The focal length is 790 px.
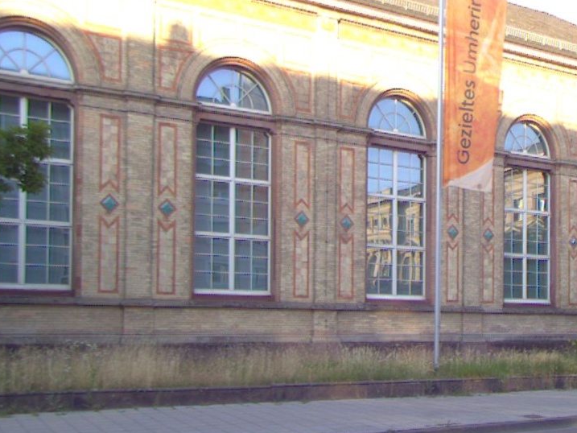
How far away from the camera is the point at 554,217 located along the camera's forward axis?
82.6 ft

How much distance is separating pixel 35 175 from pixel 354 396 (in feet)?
23.0

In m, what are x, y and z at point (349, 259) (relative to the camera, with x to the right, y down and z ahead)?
(1.71, 1.13, 21.80)

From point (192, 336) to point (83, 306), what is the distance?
2.58m

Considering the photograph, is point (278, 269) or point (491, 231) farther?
point (491, 231)

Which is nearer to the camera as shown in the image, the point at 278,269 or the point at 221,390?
the point at 221,390

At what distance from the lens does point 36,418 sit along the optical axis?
11.4 m

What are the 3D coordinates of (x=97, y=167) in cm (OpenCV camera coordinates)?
(-431, -103, 1927)

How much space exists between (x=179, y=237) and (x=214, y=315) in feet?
6.62

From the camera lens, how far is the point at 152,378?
1372cm

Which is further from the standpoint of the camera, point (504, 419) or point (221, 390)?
point (221, 390)

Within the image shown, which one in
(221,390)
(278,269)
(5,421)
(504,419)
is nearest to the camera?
(5,421)

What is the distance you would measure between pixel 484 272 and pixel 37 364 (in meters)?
14.5

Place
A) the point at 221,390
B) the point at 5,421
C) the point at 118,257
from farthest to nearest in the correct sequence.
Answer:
the point at 118,257 → the point at 221,390 → the point at 5,421

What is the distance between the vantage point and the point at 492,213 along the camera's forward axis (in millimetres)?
24034

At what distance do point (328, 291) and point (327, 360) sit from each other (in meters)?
6.09

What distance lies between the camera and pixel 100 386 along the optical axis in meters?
13.0

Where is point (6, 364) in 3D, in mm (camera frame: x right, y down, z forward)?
(-4418, 2283, 13099)

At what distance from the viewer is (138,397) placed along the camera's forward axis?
13218 millimetres

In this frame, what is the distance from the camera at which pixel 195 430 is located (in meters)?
10.4

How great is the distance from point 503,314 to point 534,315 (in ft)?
4.30

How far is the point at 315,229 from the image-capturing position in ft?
70.0

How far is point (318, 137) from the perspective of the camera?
21642 mm
